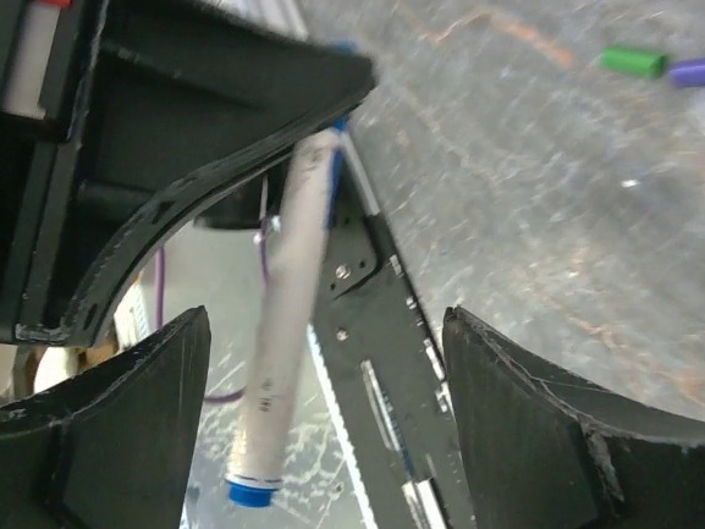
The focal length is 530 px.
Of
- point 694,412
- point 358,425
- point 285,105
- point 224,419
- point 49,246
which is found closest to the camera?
point 49,246

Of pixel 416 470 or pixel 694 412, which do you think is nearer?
pixel 694 412

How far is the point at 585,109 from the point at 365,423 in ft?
0.912

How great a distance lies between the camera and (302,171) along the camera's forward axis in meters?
0.157

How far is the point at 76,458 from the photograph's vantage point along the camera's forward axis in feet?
0.225

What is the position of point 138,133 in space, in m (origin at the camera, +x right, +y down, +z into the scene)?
(-0.056, -0.035, 0.136)

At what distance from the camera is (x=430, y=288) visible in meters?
0.385

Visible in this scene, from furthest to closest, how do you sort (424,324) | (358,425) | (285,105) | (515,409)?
(358,425) > (424,324) > (285,105) > (515,409)

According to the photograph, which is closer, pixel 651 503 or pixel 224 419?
pixel 651 503

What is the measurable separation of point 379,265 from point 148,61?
0.295 meters

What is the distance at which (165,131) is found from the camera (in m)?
0.140

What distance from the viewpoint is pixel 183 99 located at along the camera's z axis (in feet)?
0.470

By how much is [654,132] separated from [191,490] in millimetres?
624

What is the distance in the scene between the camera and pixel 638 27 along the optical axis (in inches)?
11.14

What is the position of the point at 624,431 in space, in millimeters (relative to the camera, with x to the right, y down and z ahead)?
(33, 21, 66)

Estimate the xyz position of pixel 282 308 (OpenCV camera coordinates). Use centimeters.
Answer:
(-2.0, 1.2, 14.8)

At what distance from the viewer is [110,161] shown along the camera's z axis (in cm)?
13.2

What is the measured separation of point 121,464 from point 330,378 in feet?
1.254

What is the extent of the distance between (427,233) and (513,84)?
0.115 m

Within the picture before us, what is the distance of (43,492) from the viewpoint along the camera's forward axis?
6.1 cm

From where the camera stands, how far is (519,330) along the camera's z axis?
0.334m

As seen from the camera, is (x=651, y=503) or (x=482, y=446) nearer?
(x=651, y=503)
